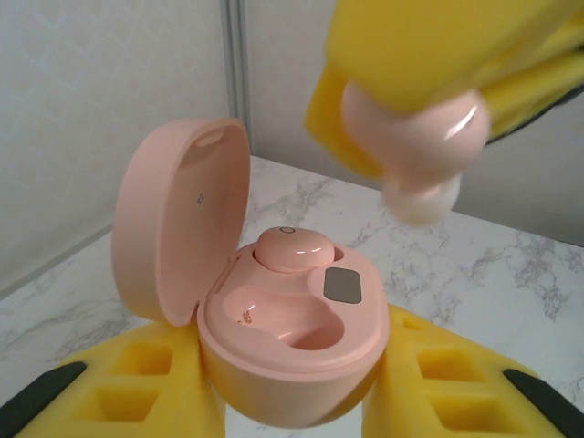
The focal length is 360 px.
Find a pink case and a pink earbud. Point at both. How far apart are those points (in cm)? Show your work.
Pink case: pixel (292, 365), depth ~ 5.9 cm
Pink earbud: pixel (415, 137), depth ~ 4.5 cm
Difference across the image ~ 3.8 cm
Depth difference = 5.9 - 4.5 = 1.4 cm
Total distance = sqrt(difference across the image**2 + depth difference**2) = sqrt(3.8**2 + 1.4**2) = 4.0 cm
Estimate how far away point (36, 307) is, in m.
0.434
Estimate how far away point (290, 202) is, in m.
0.636
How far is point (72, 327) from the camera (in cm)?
41.2
